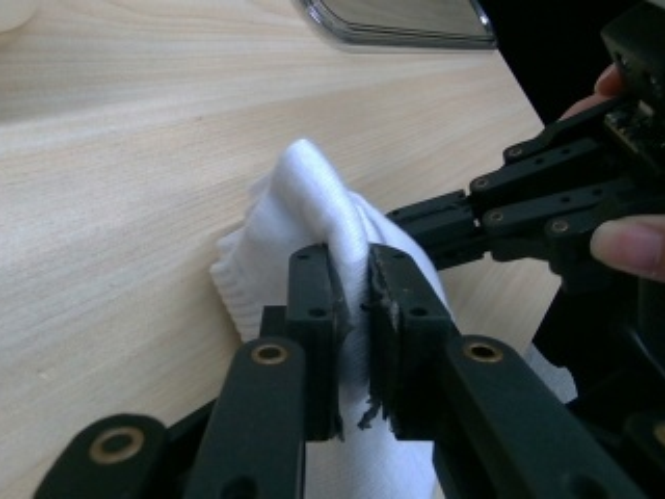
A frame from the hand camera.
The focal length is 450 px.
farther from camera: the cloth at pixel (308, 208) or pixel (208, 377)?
Pixel (208, 377).
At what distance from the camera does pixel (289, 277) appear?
Approx. 9.0 centimetres.
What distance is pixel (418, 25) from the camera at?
Approx. 35.3 centimetres.
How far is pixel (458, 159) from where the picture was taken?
Approx. 32.4 centimetres.
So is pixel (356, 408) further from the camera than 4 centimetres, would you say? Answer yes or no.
Yes.
